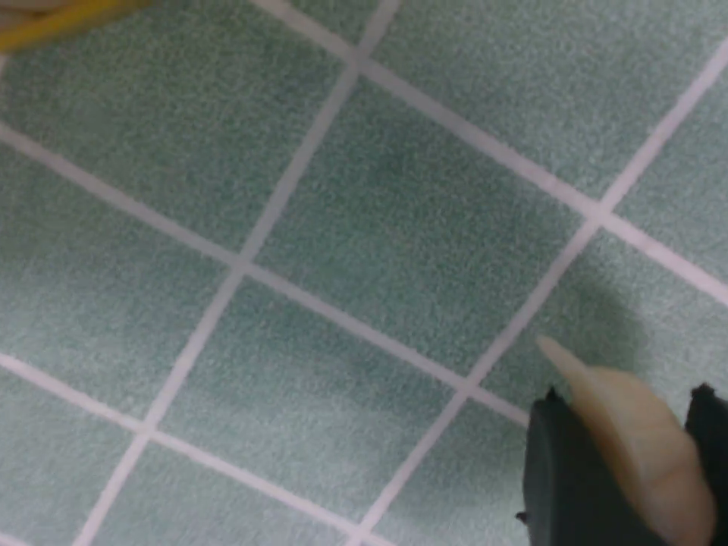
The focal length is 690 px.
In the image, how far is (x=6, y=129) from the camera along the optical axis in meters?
0.116

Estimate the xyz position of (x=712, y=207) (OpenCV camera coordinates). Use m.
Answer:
(0.061, -0.012, 0.123)

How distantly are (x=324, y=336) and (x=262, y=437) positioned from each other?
2.6 cm

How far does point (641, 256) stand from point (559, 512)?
6.0 cm

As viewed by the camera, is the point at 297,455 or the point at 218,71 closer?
the point at 218,71

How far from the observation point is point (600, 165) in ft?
0.393

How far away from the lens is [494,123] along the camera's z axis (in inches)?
4.61

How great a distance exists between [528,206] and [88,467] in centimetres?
10.1

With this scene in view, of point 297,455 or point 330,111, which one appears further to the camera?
point 297,455

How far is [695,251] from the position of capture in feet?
0.411

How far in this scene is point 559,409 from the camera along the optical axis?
0.105 m

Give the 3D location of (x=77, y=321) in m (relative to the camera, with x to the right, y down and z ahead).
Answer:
(-0.054, 0.009, 0.129)

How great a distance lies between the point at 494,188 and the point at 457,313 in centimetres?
2.4

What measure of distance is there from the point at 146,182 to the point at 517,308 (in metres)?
0.071

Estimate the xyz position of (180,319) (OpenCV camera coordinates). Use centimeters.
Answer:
(-3.4, 0.9, 12.9)

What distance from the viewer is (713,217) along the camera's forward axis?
0.123m

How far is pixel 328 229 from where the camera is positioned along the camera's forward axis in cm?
12.3

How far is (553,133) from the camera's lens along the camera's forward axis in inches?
4.64

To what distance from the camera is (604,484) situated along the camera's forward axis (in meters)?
0.086
